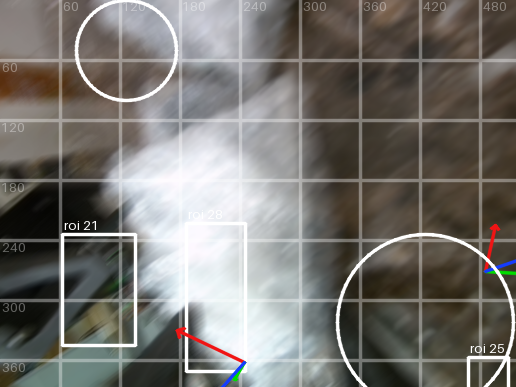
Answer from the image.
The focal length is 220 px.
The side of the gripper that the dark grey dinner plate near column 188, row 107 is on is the left.
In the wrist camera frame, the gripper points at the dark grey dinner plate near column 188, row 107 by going up.
